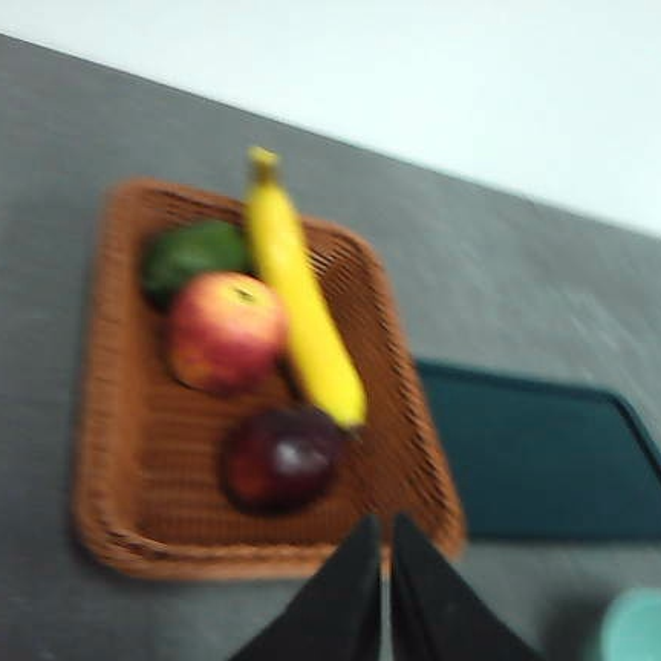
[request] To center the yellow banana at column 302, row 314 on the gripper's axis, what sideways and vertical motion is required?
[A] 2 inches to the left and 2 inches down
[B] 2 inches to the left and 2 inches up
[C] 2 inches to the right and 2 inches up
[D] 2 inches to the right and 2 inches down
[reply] A
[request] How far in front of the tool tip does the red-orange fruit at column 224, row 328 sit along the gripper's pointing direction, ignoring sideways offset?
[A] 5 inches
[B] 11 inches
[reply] B
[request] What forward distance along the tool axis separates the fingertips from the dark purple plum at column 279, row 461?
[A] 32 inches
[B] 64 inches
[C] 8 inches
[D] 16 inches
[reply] C
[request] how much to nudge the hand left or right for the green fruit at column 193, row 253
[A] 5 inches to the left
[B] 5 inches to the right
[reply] A
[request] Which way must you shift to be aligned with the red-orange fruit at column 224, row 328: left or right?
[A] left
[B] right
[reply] A
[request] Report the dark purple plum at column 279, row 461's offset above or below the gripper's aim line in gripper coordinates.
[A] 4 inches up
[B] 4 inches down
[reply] B
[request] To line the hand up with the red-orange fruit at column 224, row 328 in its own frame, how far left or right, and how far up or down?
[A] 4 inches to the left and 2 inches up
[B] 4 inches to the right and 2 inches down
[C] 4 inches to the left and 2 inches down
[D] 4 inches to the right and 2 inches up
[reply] C
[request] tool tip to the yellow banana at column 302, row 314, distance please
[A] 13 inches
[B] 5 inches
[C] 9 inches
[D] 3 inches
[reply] A
